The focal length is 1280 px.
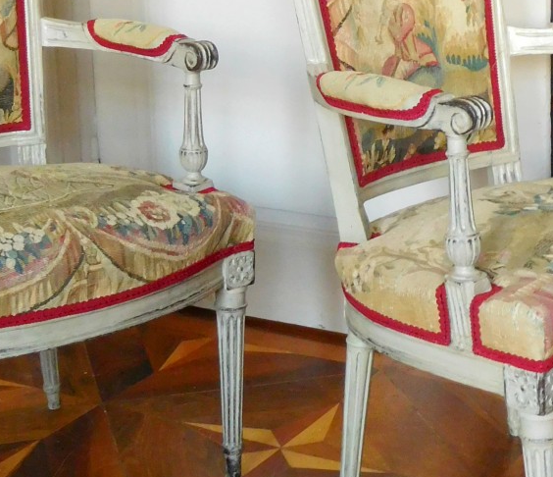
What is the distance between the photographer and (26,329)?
1622 millimetres

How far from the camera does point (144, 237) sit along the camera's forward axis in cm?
170

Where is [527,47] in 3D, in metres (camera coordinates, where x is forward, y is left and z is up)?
(1.97, -0.38, 0.29)

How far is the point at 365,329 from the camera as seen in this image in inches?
64.9

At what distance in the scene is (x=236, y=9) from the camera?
248 cm

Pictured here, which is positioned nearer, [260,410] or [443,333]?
[443,333]

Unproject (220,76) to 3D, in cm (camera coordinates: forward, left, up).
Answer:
(254, 11, 32)

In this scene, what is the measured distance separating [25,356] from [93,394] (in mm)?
246

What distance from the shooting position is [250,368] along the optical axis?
2423 millimetres

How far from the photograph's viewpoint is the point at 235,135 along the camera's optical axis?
256 cm

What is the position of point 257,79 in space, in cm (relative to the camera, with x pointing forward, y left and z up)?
(250, 4, 31)

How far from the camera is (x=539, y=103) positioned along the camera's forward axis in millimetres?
2219

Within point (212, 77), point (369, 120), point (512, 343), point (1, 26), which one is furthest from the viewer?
point (212, 77)

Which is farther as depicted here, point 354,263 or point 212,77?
point 212,77

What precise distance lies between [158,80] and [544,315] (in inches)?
54.2

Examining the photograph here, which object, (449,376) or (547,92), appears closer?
(449,376)

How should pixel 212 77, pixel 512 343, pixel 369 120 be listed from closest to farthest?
pixel 512 343 → pixel 369 120 → pixel 212 77

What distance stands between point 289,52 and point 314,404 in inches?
26.5

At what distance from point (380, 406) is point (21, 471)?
0.63 m

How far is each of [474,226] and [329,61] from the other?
1.21 feet

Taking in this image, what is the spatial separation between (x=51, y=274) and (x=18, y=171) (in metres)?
0.32

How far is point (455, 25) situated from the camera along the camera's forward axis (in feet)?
6.12

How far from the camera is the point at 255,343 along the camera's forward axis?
2540 millimetres
